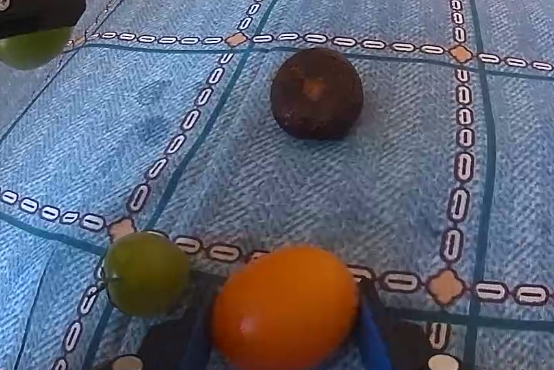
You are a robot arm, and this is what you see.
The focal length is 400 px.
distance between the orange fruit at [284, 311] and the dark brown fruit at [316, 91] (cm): 9.2
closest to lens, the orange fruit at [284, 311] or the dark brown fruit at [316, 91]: orange fruit
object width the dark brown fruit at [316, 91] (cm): 3.8
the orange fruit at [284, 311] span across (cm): 4.2
